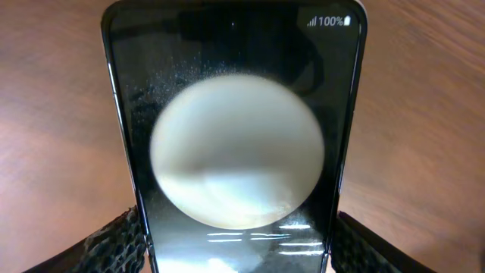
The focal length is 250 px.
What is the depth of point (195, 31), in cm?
7.4
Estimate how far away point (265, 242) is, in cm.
10.1
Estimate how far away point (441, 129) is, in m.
0.212
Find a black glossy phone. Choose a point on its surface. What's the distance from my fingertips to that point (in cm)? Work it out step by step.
Where the fingertips would meet: at (239, 224), depth ≈ 9.5 cm
Black glossy phone: at (177, 42), depth ≈ 7.5 cm
Forward = object depth - fingertip depth = 7.5 - 9.5 = -2.0 cm
Right of the fingertips ≈ -1.9 cm
Down from the fingertips ≈ -6.3 cm
Straight-line distance = sqrt(forward^2 + right^2 + down^2) = sqrt((-2.0)^2 + (-1.9)^2 + (-6.3)^2) = 6.9 cm
